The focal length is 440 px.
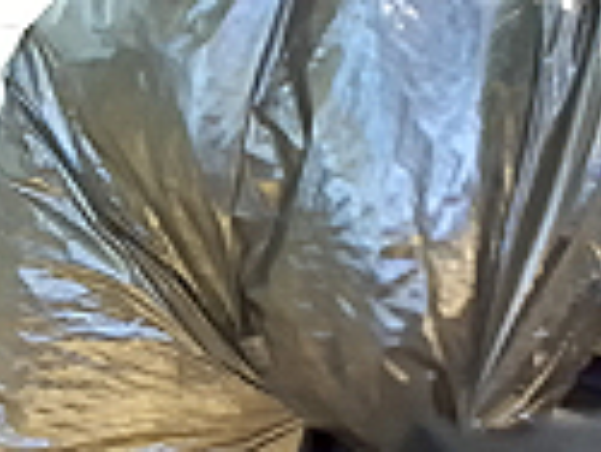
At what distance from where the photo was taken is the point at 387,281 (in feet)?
0.407

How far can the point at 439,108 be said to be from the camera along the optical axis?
0.125 meters

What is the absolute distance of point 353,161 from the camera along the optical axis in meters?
0.125

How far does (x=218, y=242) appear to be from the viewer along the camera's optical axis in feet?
0.444

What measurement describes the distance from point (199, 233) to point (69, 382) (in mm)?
64

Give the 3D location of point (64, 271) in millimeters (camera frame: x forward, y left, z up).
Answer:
(138, 76, -15)

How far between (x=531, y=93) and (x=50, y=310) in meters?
0.162

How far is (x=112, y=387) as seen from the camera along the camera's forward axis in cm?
13.7

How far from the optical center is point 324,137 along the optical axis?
5.01 inches

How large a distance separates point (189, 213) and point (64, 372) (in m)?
0.065

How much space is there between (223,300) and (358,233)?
4.8 centimetres

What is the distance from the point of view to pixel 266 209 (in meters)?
0.133

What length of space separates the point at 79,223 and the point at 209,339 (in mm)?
57

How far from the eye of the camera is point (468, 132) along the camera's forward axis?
12.5 cm

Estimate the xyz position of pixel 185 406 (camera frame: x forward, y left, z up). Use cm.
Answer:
(14.1, 3.8, -5.9)

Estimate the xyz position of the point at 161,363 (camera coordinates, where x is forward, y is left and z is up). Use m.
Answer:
(0.138, 0.045, -0.044)

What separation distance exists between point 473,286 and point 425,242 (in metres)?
0.020

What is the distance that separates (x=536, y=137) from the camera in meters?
0.133
